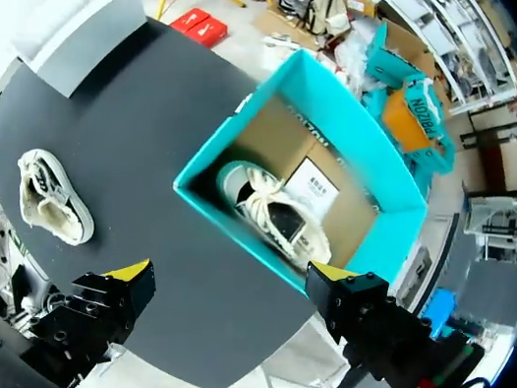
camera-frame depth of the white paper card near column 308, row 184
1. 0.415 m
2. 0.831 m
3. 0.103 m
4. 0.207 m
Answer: 1
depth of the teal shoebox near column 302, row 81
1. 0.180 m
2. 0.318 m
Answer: 2
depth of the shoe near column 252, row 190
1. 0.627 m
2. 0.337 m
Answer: 2
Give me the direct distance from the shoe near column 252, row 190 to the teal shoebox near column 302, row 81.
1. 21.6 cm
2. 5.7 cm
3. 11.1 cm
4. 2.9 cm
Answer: 1
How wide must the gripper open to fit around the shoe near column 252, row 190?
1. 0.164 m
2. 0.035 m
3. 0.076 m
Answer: 3
